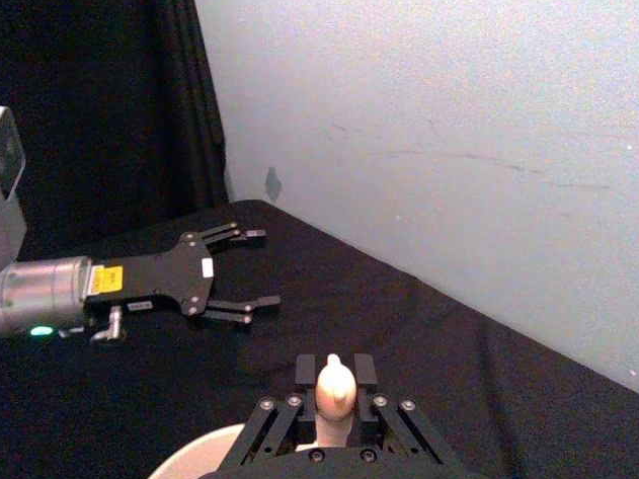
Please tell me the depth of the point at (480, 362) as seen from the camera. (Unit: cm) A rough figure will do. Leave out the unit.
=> 39
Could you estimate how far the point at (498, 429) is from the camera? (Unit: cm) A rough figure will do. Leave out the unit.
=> 33
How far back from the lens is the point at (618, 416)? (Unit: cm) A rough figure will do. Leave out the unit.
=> 33
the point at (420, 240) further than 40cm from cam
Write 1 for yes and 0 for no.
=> 1
